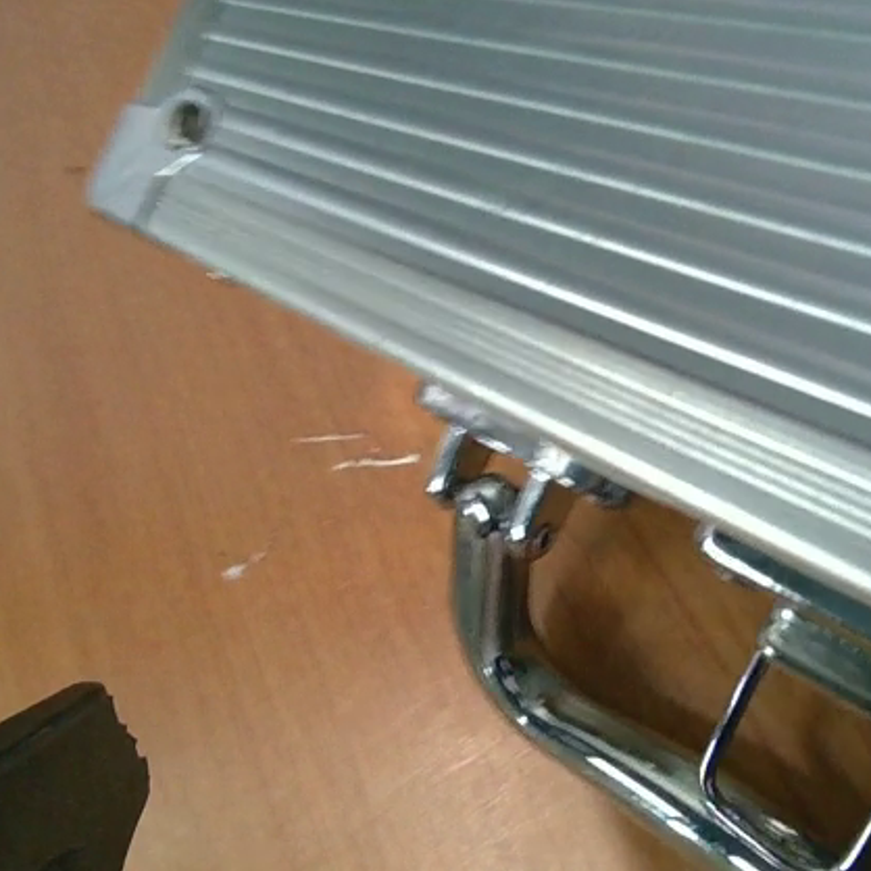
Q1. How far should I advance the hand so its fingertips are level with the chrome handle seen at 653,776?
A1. 0.7cm

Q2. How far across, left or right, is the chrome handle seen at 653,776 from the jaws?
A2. Right by 1.8cm

